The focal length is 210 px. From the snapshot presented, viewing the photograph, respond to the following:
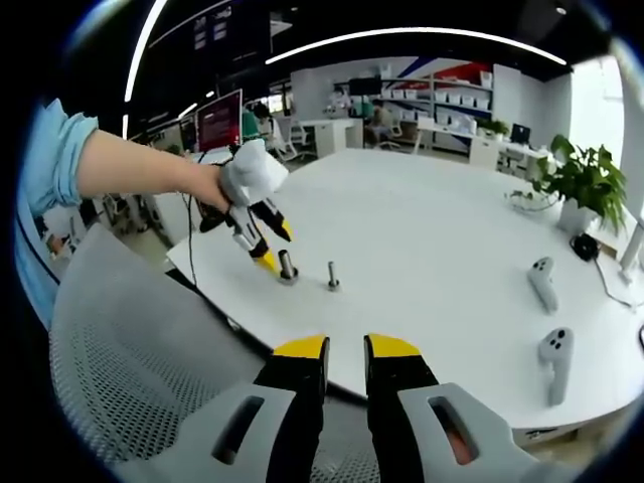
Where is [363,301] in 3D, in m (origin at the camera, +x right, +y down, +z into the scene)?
(0.046, 0.096, 0.344)

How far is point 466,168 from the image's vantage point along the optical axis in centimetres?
89.5

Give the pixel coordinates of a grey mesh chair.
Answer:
[131, 361]

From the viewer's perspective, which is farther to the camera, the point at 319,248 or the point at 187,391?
the point at 319,248

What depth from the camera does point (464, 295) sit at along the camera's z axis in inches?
12.69

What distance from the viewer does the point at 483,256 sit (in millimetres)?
393

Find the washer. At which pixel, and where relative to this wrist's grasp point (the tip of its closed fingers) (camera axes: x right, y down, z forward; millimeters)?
(289, 279), offset (-98, 11, 258)

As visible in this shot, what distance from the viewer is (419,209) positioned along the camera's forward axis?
1.890 ft

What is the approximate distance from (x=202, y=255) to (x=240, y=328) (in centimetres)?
28.4

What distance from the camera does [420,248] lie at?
439 millimetres

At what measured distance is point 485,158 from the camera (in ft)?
6.79

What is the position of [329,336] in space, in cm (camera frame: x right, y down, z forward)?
(-1.0, 13.8, 29.6)

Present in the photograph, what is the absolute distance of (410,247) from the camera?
44.5cm

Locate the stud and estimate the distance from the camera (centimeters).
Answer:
[332,277], 35.6 centimeters

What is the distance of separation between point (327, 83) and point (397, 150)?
119.79 inches

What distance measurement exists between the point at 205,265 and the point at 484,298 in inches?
23.98

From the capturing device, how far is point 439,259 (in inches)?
15.90

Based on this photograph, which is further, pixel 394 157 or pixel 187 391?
pixel 394 157

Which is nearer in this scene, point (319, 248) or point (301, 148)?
point (319, 248)

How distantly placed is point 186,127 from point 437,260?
6264 millimetres
